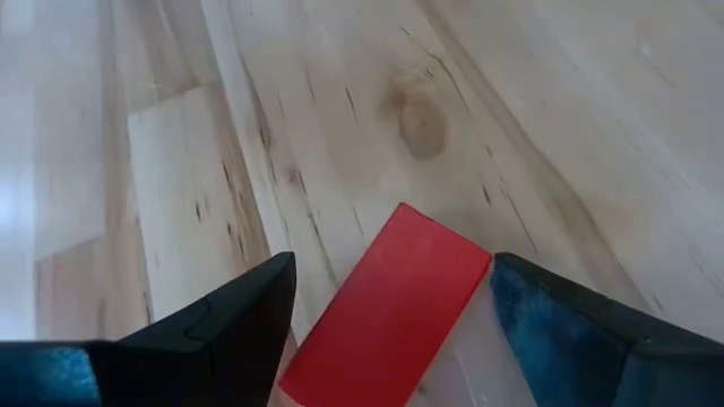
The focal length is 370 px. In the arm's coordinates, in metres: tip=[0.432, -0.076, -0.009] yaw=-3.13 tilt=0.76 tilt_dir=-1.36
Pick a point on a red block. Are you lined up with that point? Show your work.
Red block: pixel (389, 311)
Where the gripper would land, going straight down: (398, 270)
Offset right in the picture ≈ -0.002 m
Offset up in the picture ≈ -0.013 m
Picture right, in the arm's axes = (cos(yaw), sin(yaw)) = (cos(-3.13), sin(-3.13)) = (-1.000, -0.012)
Picture up, in the arm's axes = (-sin(yaw), cos(yaw)) = (0.012, -1.000)
Move = offset right * picture right + offset up * picture up = -0.002 * (-1.000, -0.012) + (-0.013) * (0.012, -1.000) = (0.002, 0.013) m
Target = tip + move = (0.432, -0.076) + (0.002, 0.013) = (0.434, -0.063) m
Length of the move = sqrt(0.002^2 + 0.013^2) = 0.013 m
Lined up (within 0.02 m)? 0.013 < 0.02, so yes
